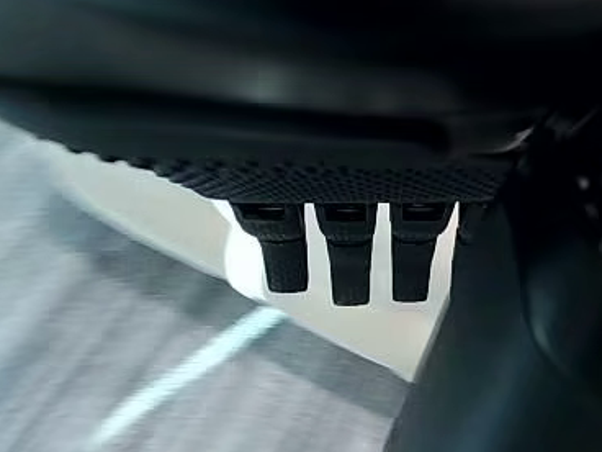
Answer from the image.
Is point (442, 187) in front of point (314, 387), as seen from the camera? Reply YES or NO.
YES
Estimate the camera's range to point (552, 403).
5.5 cm
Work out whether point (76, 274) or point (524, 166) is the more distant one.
Point (76, 274)
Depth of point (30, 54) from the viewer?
6.1 cm
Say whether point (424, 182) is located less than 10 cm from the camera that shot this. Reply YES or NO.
YES
